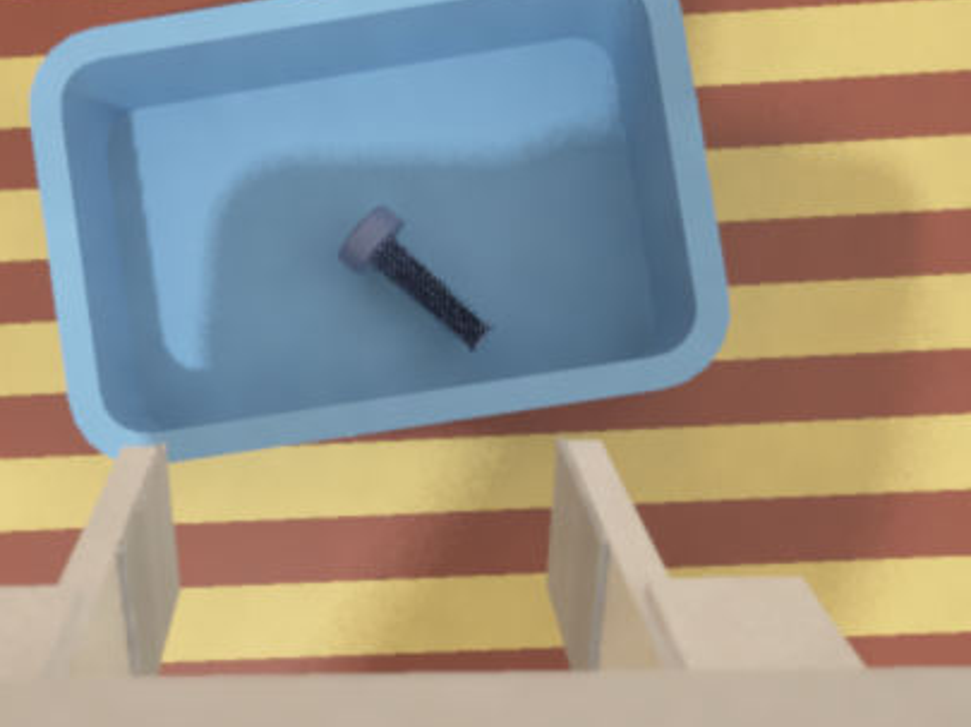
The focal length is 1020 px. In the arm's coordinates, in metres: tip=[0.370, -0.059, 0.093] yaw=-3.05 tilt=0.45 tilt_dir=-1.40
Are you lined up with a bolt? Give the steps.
Bolt: at (408, 274)
Where the gripper would land: (378, 480)
Offset right in the picture ≈ 0.008 m
Offset up in the picture ≈ 0.042 m
Picture right, in the arm's axes = (cos(yaw), sin(yaw)) = (cos(-3.05), sin(-3.05)) = (-0.996, -0.091)
Picture up, in the arm's axes = (-sin(yaw), cos(yaw)) = (0.091, -0.996)
Move = offset right * picture right + offset up * picture up = 0.008 * (-0.996, -0.091) + 0.042 * (0.091, -0.996) = (-0.004, -0.043) m
Target = tip + move = (0.370, -0.059) + (-0.004, -0.043) = (0.366, -0.102) m
Distance to move = sqrt((-0.004)^2 + (-0.043)^2) = 0.043 m
Lined up (within 0.02 m)? 0.043 >= 0.02, so no
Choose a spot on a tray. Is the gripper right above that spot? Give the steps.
Tray: at (341, 118)
Where the gripper would land: (378, 480)
Offset right in the picture ≈ -0.007 m
Offset up in the picture ≈ 0.079 m
Picture right, in the arm's axes = (cos(yaw), sin(yaw)) = (cos(-3.05), sin(-3.05)) = (-0.996, -0.091)
Picture up, in the arm's axes = (-sin(yaw), cos(yaw)) = (0.091, -0.996)
Move = offset right * picture right + offset up * picture up = -0.007 * (-0.996, -0.091) + 0.079 * (0.091, -0.996) = (0.014, -0.078) m
Target = tip + move = (0.370, -0.059) + (0.014, -0.078) = (0.384, -0.137) m
Distance to move = sqrt(0.014^2 + (-0.078)^2) = 0.079 m
Lined up (within 0.02 m)? 0.079 >= 0.02, so no
